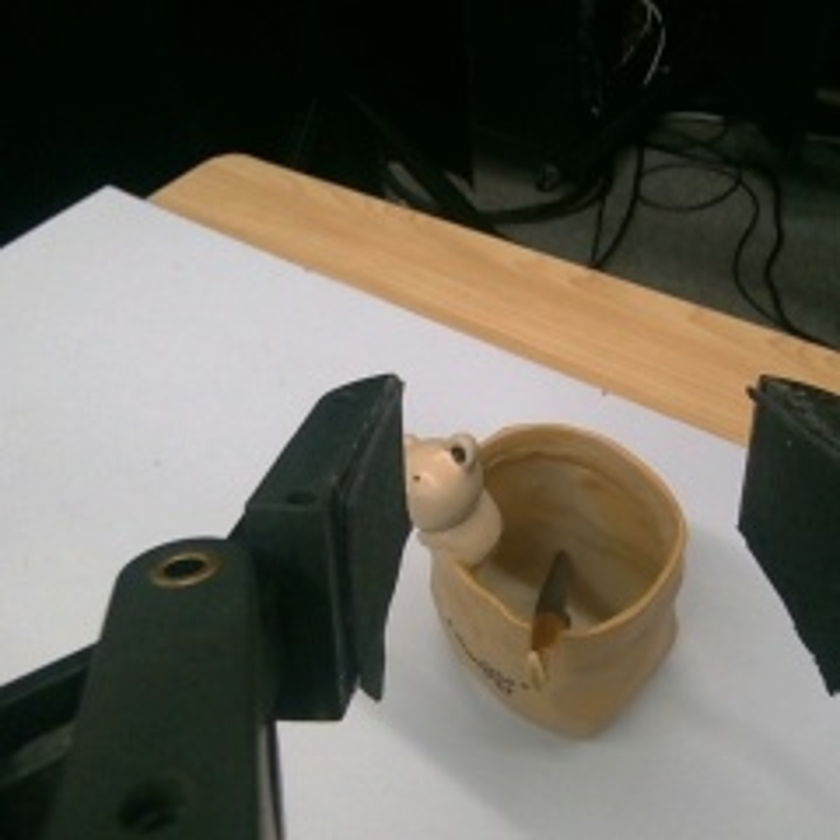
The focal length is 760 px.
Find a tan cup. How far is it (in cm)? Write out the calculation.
Pixel: (586, 505)
Edge pixels: (509, 704), (619, 447)
Span in the image = √((619 − 509)² + (704 − 447)²) = 280 px
True span ≈ 8.9 cm
Distance from the camera = focal length × true span / span in the image = 760 × 8.9 / 280 = 24.2 cm
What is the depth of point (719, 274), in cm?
149.2
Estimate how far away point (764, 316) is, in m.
1.400
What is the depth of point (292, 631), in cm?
7.6
